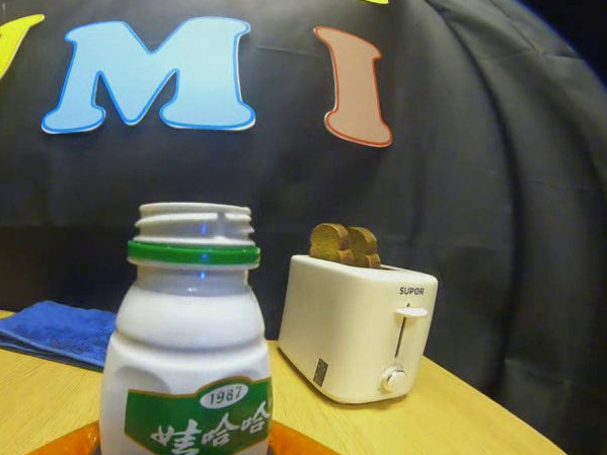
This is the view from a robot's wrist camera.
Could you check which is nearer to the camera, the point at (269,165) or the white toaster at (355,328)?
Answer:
The white toaster at (355,328).
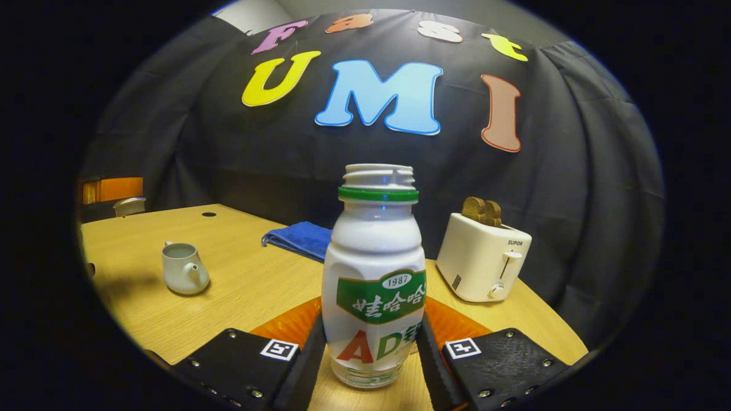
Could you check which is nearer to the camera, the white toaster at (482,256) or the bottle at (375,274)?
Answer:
The bottle.
